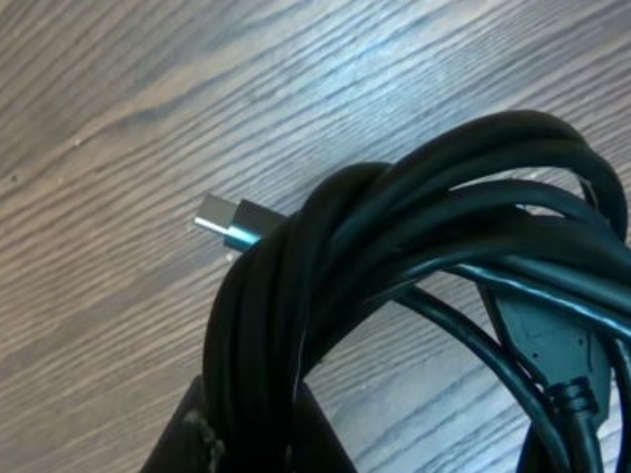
Estimate the camera's range to the spot at (x=427, y=341). Round it.
Relative to the camera, the spot at (x=427, y=341) sits at a depth of 23 cm.
From the spot at (x=146, y=56), how far is the spot at (x=542, y=5)? Round it.
The 3D distance between the spot at (x=146, y=56) and the spot at (x=542, y=5) comes to 16 cm.
Estimate the distance from the camera to the spot at (x=146, y=56). Round it.
The distance from the camera to the spot at (x=146, y=56) is 22 cm.
Estimate the camera's range to the spot at (x=349, y=194). Round it.
The spot at (x=349, y=194) appears at a camera distance of 10 cm.
